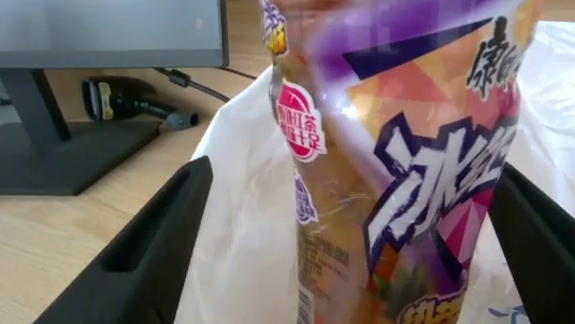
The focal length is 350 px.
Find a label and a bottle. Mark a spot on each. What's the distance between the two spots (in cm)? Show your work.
Label: at (298, 114), depth: about 7.8 cm
Bottle: at (393, 93), depth: about 6.6 cm
Gap across the image: about 1.9 cm
Depth gap = 7.8 - 6.6 = 1.2 cm
Total distance = sqrt(gap across the image^2 + depth gap^2) = sqrt(1.9^2 + 1.2^2) = 2.2 cm
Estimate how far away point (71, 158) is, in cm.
38.1
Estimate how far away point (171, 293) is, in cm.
8.6
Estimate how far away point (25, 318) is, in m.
0.203
